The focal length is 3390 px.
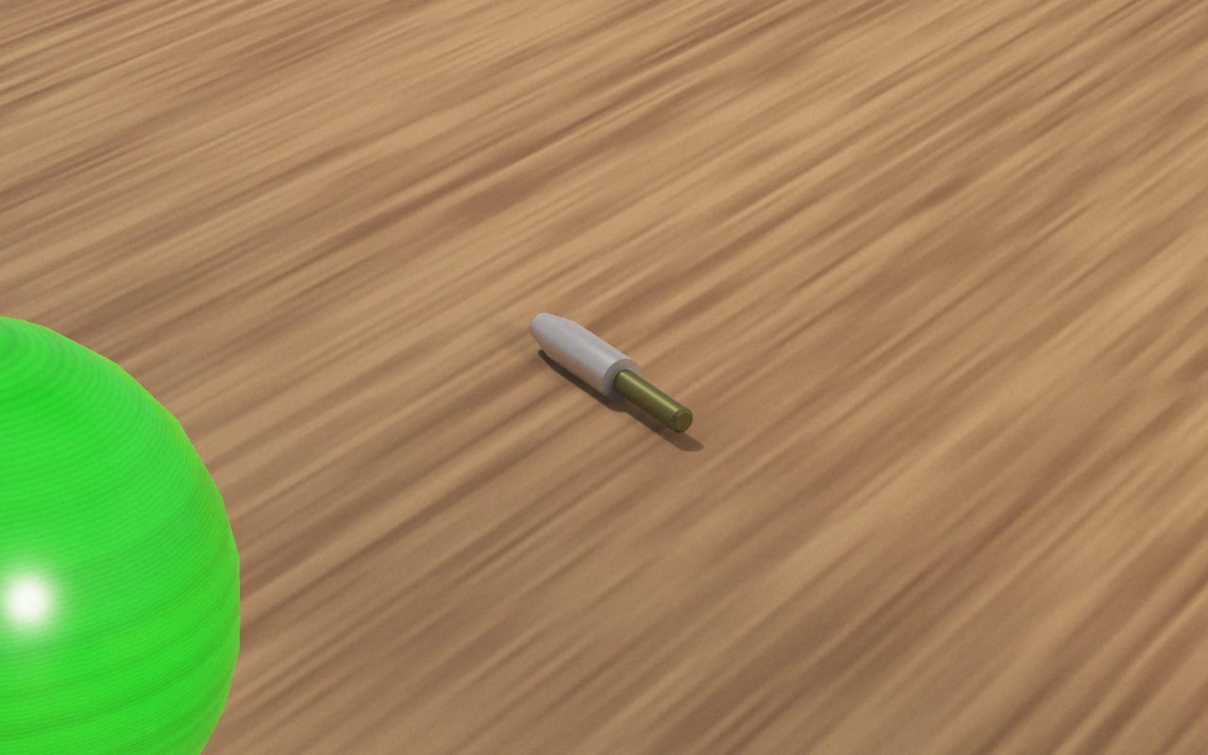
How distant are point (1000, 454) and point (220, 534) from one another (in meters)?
0.169

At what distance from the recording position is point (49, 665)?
35.2 centimetres

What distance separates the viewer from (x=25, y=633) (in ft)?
1.150

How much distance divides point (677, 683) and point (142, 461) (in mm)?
100

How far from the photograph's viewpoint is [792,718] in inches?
17.01

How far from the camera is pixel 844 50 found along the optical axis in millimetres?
695

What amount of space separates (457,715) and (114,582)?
3.28 inches

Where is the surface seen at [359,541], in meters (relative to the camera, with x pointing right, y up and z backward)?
(-0.034, -0.023, -0.476)

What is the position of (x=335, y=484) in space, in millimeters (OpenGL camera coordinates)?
(-39, -16, -493)

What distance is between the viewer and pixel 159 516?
1.194 feet

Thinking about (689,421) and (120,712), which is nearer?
(120,712)

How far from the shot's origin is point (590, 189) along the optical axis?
613 millimetres

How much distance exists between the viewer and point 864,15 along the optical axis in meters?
0.718

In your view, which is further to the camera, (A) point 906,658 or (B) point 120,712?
(A) point 906,658

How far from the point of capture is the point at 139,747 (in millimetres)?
363

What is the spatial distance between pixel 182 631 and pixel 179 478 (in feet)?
0.057

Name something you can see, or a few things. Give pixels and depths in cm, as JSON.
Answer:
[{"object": "plug", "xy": [605, 369], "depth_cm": 52.1}]

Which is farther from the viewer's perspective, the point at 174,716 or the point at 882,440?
the point at 882,440
